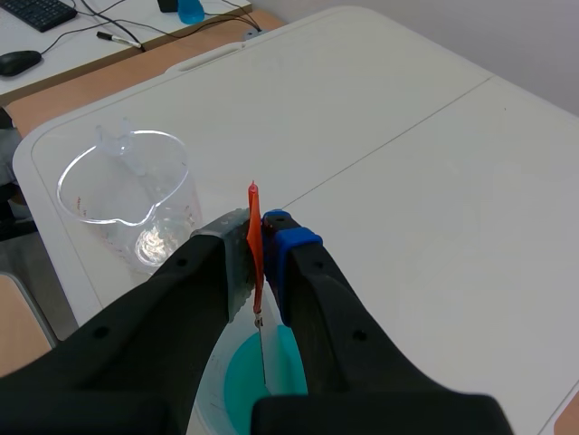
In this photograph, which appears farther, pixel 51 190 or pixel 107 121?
pixel 107 121

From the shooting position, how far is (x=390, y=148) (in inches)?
15.45

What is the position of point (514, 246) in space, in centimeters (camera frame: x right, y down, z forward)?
(20.2, 2.8, 32.3)

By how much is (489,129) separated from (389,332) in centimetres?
27.6

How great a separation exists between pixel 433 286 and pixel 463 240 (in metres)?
0.059

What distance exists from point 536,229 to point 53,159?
0.496 meters

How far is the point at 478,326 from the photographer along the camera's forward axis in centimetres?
28.3

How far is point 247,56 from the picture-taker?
48.7cm

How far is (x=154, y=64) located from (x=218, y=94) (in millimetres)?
513

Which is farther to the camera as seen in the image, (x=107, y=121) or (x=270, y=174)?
(x=107, y=121)

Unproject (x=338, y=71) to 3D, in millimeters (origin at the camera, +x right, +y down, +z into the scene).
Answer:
(59, -192, 471)

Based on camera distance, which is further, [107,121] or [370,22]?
[370,22]

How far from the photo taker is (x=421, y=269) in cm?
31.1

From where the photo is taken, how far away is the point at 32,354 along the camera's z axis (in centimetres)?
47.0

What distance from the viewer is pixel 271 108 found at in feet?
1.409

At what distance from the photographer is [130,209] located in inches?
12.70

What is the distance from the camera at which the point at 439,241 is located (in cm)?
32.7
